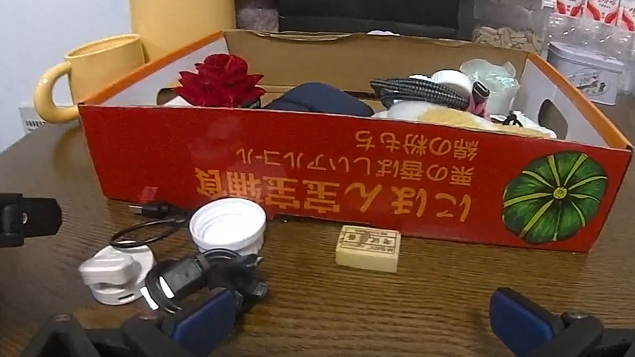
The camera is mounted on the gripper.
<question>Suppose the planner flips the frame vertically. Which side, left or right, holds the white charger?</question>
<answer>left</answer>
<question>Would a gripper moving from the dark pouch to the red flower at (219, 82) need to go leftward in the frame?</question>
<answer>yes</answer>
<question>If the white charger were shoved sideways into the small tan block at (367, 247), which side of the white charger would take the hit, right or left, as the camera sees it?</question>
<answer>right</answer>
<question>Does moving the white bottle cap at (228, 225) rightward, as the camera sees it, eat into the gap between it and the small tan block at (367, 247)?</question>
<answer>yes</answer>
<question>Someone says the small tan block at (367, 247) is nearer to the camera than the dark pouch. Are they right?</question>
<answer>yes</answer>
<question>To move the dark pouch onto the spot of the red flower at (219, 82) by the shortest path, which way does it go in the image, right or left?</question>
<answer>left</answer>
